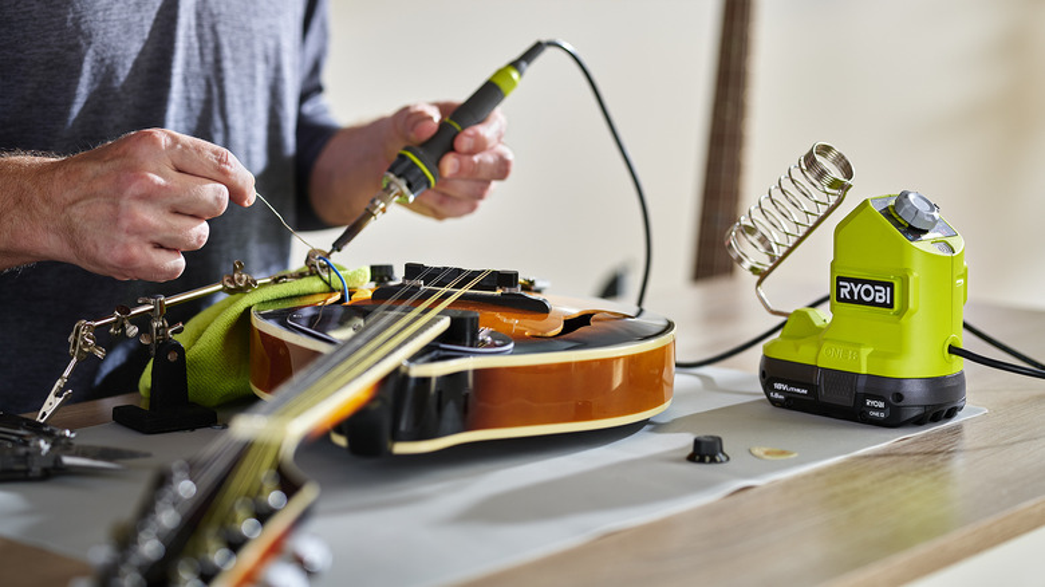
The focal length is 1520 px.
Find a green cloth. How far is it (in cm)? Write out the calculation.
Location: (232, 338)
Edge pixels: (146, 397), (366, 268)
Size in the image = √((366 - 146)² + (397 - 268)²) = 255 px
Actual size ≈ 15.5 cm
Depth = focal length × actual size / size in the image = 1520 × 15.5 / 255 = 92.4 cm
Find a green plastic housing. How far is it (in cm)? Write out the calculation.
Location: (886, 302)
Edge pixels: (805, 363), (955, 232)
Size in the image = √((955 - 805)² + (363 - 232)²) = 199 px
Actual size ≈ 11.8 cm
Depth = focal length × actual size / size in the image = 1520 × 11.8 / 199 = 90.1 cm
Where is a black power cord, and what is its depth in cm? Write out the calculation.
Location: (626, 162)
Edge pixels: (564, 42), (645, 299)
Size in the image = √((645 - 564)² + (299 - 42)²) = 269 px
Actual size ≈ 19.9 cm
Depth = focal length × actual size / size in the image = 1520 × 19.9 / 269 = 112.4 cm
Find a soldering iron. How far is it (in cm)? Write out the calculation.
Location: (433, 149)
Edge pixels: (331, 251), (543, 42)
Size in the image = √((543 - 331)² + (251 - 42)²) = 298 px
Actual size ≈ 20.0 cm
Depth = focal length × actual size / size in the image = 1520 × 20.0 / 298 = 102.0 cm
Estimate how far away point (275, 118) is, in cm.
133.8
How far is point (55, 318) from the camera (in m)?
1.163
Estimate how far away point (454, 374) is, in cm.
80.0
